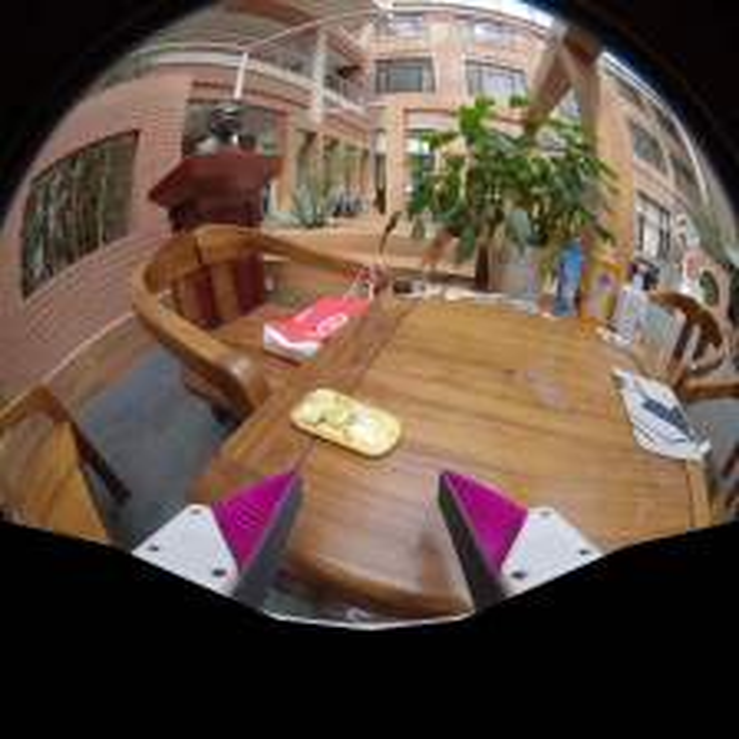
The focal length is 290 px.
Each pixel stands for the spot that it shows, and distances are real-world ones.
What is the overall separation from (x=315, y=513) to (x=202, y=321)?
0.867 meters

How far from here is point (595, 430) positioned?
268 mm

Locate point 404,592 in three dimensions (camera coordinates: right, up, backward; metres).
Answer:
(0.024, -0.154, -0.153)

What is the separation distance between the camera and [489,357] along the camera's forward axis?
406 millimetres

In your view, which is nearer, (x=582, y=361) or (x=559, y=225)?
(x=582, y=361)

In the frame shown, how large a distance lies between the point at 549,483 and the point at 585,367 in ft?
0.904

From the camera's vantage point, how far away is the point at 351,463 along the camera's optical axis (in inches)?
9.94

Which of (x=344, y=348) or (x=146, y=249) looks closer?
(x=344, y=348)

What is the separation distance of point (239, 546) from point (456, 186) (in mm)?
1383

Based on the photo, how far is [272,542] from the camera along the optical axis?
96 mm

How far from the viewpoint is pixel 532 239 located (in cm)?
84.3

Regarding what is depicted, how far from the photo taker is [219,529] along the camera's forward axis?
0.279 ft

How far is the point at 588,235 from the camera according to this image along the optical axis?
122.4 cm

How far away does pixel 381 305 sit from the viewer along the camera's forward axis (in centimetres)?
56.2

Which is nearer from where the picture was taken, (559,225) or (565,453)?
(565,453)

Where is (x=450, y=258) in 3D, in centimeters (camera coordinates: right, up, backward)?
(50.1, 68.5, -166.7)

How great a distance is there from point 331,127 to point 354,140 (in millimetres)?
892

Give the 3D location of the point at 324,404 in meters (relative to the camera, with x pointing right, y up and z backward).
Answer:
(-0.047, -0.037, -0.300)

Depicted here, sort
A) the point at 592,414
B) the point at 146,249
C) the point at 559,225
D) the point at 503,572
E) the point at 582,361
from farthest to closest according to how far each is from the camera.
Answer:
the point at 146,249 > the point at 559,225 > the point at 582,361 > the point at 592,414 > the point at 503,572

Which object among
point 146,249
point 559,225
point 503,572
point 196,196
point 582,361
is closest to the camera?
point 503,572

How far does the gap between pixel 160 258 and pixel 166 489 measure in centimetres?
76.3

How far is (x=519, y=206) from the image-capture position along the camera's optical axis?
2.629 feet

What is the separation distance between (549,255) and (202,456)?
4.742ft
